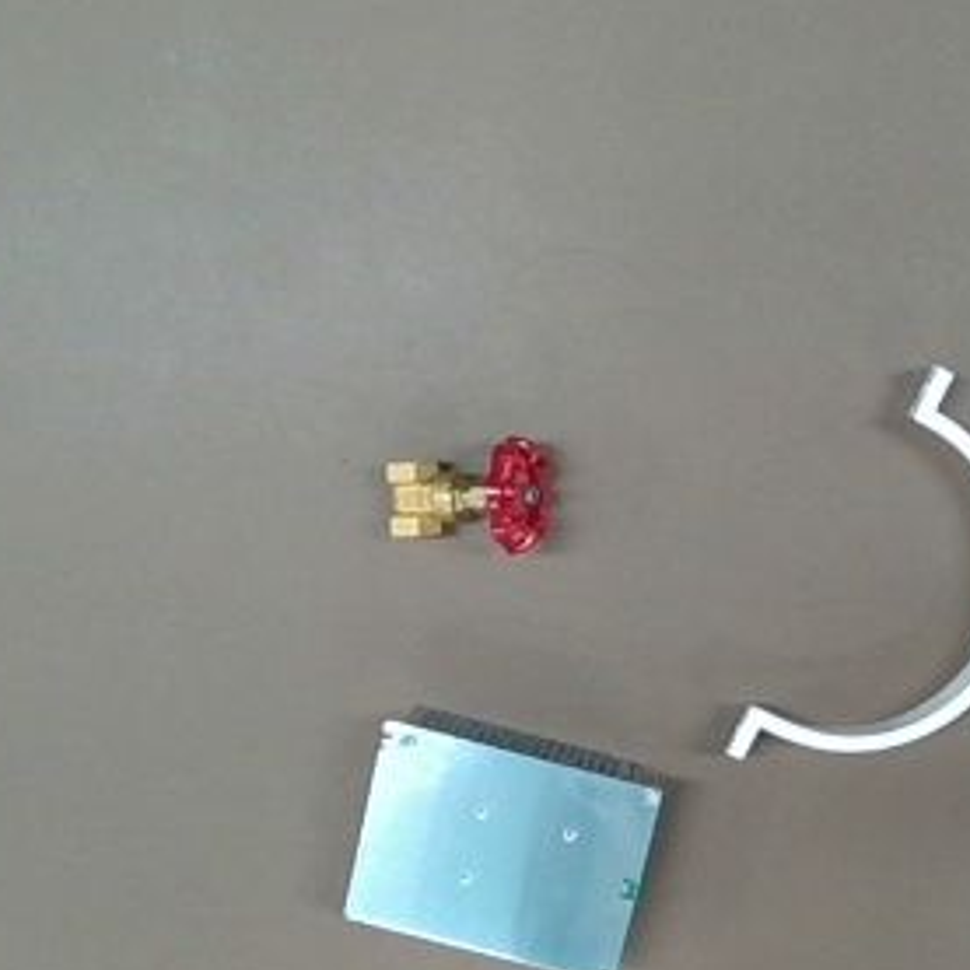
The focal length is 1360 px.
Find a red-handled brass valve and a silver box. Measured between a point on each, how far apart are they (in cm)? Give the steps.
Red-handled brass valve: pixel (432, 495), depth ≈ 61.2 cm
Silver box: pixel (502, 842), depth ≈ 62.1 cm
Offset across the image ≈ 16.0 cm
Depth offset = 62.1 - 61.2 = 0.9 cm
Distance = √(offset across the image² + depth offset²) = √(16.0² + 0.9²) = 16.0 cm
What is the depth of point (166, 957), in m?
0.679
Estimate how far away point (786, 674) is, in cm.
64.0
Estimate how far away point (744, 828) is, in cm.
65.3
